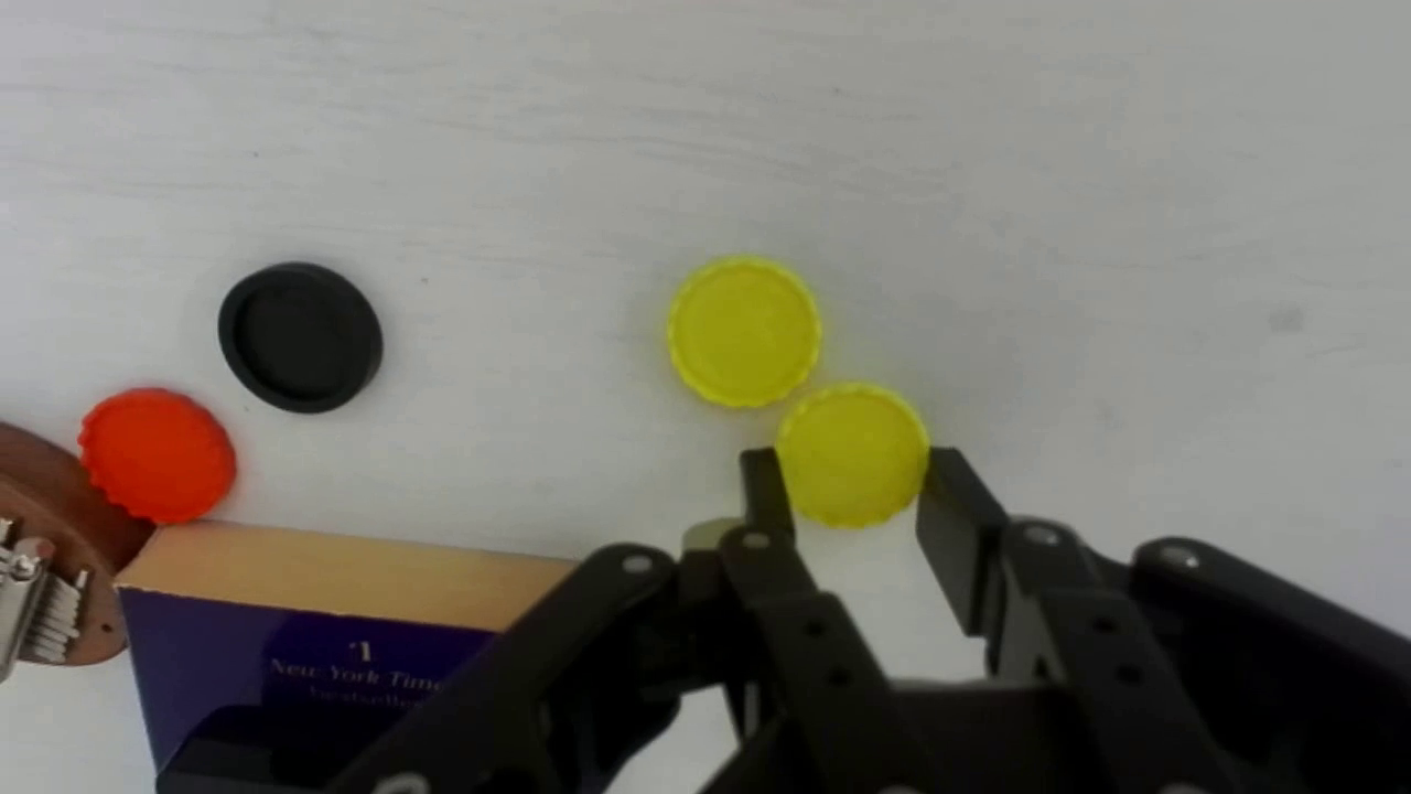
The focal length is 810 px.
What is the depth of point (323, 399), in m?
0.172
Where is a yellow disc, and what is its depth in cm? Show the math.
Location: (851, 485)
Opposite edges: (836, 384), (876, 524)
Span in the image = sqrt((876 - 836)^2 + (524 - 384)^2) = 146 px
Physical span ≈ 3.0 cm
Depth = focal length * physical span / span in the image = 810 * 3.0 / 146 = 16.6 cm
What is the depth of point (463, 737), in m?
0.086
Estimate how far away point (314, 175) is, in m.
0.160
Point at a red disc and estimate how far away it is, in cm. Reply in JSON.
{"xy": [159, 455], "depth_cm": 18.1}
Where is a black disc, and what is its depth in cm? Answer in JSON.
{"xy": [300, 338], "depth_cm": 16.9}
